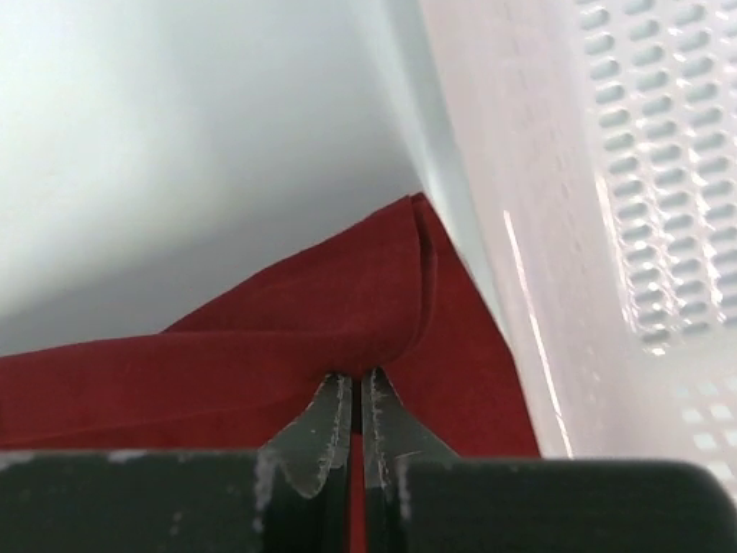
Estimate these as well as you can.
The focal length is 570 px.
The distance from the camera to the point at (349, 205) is 27.1 cm.
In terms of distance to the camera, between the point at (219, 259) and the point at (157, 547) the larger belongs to the point at (219, 259).
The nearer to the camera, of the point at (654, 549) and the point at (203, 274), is the point at (654, 549).
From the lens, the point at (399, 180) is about 26.4 cm away.
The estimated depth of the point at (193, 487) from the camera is 3.8 cm.
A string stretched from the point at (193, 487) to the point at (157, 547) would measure 0.4 cm.
